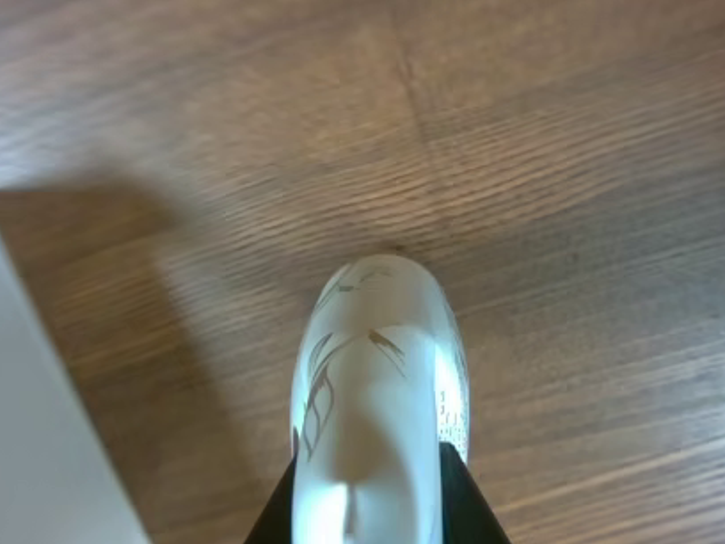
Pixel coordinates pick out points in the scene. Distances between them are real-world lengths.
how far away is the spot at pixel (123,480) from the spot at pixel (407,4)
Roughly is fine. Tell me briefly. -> Estimated: 25 cm.
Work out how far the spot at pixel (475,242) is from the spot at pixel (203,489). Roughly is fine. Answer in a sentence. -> My estimate is 17 cm.
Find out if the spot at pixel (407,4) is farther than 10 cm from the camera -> yes
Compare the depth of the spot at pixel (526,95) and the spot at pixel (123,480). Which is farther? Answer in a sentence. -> It would be the spot at pixel (123,480).
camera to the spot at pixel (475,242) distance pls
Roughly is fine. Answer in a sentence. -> The depth is 24 cm.
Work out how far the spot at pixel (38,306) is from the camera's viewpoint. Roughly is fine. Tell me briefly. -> 27 cm, roughly.
